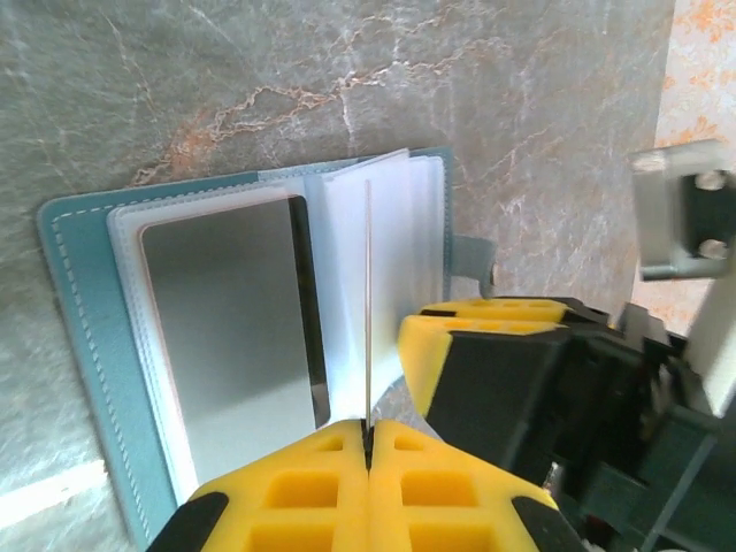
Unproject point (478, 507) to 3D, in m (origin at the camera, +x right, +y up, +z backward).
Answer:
(0.016, -0.031, -0.061)

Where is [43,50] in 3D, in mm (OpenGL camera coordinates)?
(-69, 49, -97)

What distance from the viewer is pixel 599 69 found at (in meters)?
0.35

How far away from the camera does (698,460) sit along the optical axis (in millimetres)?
111

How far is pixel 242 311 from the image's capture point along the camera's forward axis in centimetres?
13.4

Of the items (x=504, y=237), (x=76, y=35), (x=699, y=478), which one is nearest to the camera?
(x=76, y=35)

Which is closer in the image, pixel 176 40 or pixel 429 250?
pixel 176 40

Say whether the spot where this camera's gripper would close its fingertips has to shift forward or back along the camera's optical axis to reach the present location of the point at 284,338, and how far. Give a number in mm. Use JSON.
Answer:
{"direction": "forward", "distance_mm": 54}

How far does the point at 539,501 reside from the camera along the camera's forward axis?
6.2cm

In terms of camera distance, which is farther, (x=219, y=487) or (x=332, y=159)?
(x=332, y=159)

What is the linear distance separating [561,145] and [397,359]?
8.42 inches

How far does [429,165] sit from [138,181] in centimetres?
11.6

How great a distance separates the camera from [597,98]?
354 millimetres

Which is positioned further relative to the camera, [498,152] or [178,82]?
[498,152]

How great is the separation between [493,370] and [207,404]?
3.56 inches

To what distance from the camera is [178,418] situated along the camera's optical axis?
124 mm

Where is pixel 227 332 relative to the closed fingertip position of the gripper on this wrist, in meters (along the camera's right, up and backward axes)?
(-0.040, 0.019, -0.038)

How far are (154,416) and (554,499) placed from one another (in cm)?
12.6

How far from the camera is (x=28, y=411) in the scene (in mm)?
106

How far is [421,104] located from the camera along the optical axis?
194 mm

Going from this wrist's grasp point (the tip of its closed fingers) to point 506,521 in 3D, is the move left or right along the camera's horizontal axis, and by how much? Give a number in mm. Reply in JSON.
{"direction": "right", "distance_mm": 17}

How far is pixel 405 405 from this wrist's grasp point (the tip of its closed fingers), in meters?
0.13

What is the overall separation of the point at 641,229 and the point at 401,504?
0.12 metres

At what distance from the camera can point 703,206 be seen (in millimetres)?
126

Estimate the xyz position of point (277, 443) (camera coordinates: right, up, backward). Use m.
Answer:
(-0.029, -0.056, -0.152)

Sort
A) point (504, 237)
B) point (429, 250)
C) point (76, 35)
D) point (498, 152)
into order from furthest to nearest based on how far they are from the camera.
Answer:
point (504, 237)
point (498, 152)
point (429, 250)
point (76, 35)

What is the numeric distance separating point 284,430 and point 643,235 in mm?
130
